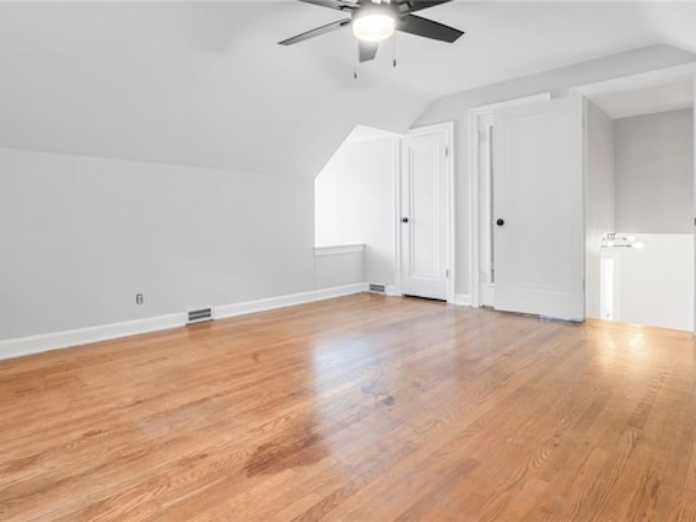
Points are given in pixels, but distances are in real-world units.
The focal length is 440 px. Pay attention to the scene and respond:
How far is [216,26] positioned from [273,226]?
248cm

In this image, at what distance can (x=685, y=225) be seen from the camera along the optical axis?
18.6 feet

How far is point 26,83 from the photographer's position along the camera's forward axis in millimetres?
3115

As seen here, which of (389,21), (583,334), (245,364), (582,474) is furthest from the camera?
(583,334)

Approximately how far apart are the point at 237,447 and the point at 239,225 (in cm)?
335

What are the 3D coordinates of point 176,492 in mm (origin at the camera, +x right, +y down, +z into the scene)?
(-656, 882, 1672)

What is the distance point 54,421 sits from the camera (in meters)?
2.32

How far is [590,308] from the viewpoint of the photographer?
515cm

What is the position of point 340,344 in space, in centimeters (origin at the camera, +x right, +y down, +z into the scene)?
(-7, 71, 372)

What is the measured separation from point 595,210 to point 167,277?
486 cm

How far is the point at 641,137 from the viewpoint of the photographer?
229 inches

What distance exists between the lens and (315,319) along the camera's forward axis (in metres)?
4.71

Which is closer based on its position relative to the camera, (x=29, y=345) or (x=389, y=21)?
(x=389, y=21)

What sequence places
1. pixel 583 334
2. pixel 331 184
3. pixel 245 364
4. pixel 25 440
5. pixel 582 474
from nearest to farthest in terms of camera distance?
pixel 582 474
pixel 25 440
pixel 245 364
pixel 583 334
pixel 331 184

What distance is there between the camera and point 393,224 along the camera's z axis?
6031 mm

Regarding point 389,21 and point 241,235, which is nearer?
point 389,21

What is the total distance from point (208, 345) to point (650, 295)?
628cm

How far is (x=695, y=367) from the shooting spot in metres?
2.99

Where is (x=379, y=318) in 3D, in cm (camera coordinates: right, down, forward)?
(33, 62, 471)

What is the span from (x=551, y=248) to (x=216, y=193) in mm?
3596

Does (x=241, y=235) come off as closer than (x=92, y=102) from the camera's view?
No

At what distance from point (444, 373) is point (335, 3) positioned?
2367mm

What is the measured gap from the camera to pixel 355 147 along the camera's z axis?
21.2ft
